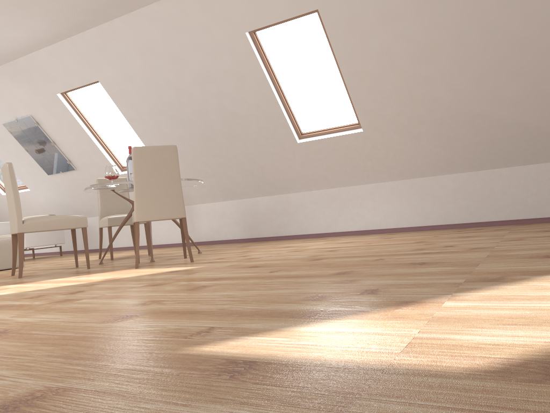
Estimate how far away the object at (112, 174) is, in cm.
457.3
